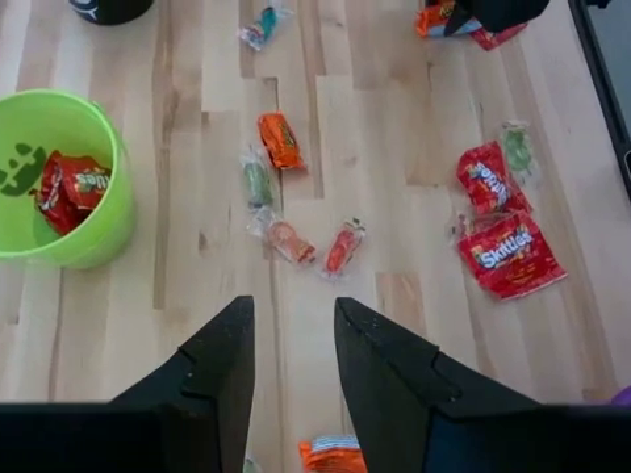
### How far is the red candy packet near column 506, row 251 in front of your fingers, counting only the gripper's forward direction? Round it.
29 centimeters

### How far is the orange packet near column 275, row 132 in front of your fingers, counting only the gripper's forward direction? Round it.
37 centimeters

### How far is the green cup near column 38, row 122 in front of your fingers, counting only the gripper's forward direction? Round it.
30 centimeters

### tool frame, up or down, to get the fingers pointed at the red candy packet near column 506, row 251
Down

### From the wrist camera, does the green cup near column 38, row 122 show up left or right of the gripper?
Left

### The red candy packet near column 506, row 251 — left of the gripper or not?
No

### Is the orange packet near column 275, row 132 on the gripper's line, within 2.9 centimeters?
Yes

